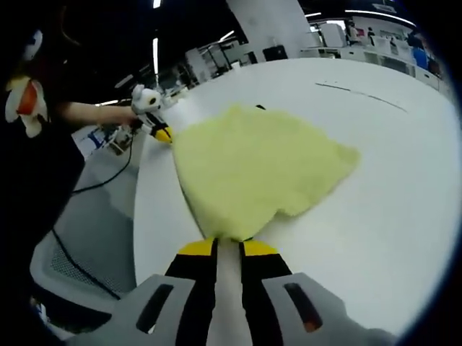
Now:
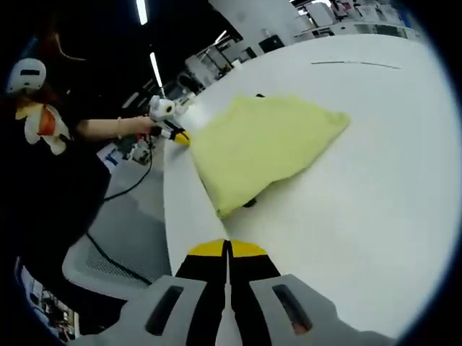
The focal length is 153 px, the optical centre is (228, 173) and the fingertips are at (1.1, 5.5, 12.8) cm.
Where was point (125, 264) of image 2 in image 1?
[90, 271]
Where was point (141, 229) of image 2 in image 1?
[111, 229]
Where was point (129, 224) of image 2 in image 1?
[98, 223]
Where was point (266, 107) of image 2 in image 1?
[265, 121]
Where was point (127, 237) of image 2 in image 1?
[94, 238]
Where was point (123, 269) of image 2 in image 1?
[88, 277]
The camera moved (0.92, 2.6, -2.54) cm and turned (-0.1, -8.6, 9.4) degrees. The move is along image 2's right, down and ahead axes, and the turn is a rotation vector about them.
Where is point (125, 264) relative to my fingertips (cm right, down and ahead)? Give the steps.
Match in image 1: (90, 271)
Lens distortion: too large to triangulate
Depth by eye ≈ 16.8 cm
Right of the camera ≈ -16.2 cm
Down from the camera ≈ 14.5 cm
Offset = (right, down, depth) - fingertips = (-16.2, 14.5, 16.8) - (1.1, 5.5, 12.8) = (-17.3, 9.0, 4.0) cm
Between the fingers? no
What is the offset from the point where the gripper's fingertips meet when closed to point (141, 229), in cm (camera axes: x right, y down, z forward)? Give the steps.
Match in image 1: (111, 229)
Lens distortion: too large to triangulate
Depth by eye ≈ 26.0 cm
Right of the camera ≈ -17.5 cm
Down from the camera ≈ 11.4 cm
Offset = (right, down, depth) - fingertips = (-17.5, 11.4, 26.0) - (1.1, 5.5, 12.8) = (-18.6, 5.9, 13.2) cm
Between the fingers? no
